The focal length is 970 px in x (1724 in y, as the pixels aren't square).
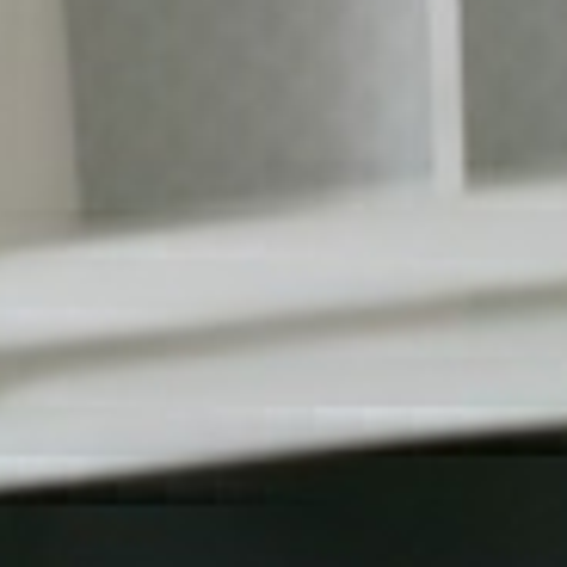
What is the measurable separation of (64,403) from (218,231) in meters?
0.02

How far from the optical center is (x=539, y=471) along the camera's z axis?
0.17 m

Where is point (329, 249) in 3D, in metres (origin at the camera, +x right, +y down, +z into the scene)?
(0.006, -0.002, 0.116)

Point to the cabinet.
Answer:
(446, 274)

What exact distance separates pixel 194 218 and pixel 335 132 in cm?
2.6

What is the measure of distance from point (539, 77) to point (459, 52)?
14 millimetres

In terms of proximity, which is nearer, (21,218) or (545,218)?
(545,218)

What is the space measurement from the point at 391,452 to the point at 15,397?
0.241 feet

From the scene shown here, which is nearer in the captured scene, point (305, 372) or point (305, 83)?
point (305, 372)

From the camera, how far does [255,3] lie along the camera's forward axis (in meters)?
0.16

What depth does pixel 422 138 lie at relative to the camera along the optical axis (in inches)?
6.47

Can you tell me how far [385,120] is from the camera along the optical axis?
16.5 cm

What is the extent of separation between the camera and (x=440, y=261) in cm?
11.5

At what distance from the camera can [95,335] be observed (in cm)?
12.3

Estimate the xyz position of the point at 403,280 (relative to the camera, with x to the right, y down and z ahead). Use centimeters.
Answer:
(1.4, 0.0, 11.6)

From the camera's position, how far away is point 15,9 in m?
0.15

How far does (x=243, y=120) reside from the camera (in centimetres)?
16.8
